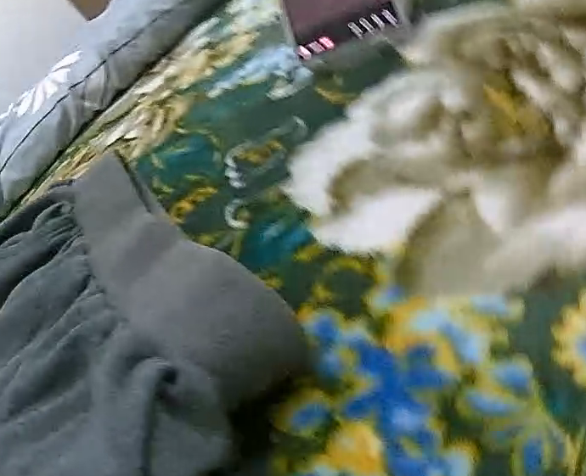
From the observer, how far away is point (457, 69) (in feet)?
0.786

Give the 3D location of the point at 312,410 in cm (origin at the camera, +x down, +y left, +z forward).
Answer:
(5.3, -0.7, 15.5)

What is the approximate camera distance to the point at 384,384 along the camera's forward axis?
149mm

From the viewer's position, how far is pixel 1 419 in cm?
19.3

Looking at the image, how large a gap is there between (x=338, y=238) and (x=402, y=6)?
16.4 centimetres

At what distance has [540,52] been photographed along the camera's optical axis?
0.220 meters

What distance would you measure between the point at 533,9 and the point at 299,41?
142 mm

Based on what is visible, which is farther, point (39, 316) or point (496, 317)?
point (39, 316)

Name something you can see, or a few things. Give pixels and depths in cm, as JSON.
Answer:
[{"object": "floral blanket", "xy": [521, 387], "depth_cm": 12.9}]

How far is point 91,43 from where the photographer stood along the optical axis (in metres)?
0.612

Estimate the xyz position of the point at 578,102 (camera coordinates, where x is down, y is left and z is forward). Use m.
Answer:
(-0.063, -0.117, 0.189)

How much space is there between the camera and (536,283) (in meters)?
0.148

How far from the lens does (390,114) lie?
0.240 meters

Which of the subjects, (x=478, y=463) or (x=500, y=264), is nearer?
(x=478, y=463)

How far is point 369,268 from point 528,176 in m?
0.069

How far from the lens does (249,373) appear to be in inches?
6.04

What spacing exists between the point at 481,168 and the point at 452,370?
0.084 m

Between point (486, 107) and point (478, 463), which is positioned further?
point (486, 107)
